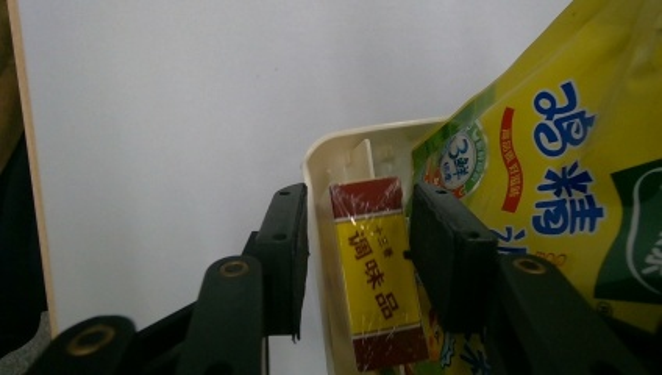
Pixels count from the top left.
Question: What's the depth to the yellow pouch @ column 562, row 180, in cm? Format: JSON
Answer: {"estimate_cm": 10.1}

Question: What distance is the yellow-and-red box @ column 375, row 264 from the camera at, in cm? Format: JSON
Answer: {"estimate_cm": 11.4}

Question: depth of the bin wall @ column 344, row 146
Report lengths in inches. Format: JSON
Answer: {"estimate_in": 7.6}

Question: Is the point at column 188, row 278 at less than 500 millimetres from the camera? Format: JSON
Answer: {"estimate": true}

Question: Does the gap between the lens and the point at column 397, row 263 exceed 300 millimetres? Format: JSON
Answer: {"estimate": false}

